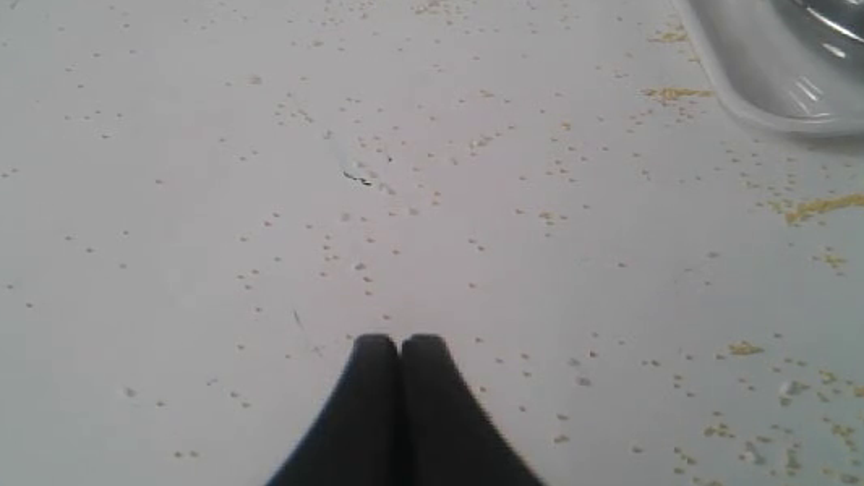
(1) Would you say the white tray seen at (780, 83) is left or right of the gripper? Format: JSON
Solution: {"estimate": "right"}
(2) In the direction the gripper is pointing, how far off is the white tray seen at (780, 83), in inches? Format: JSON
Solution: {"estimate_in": 9}
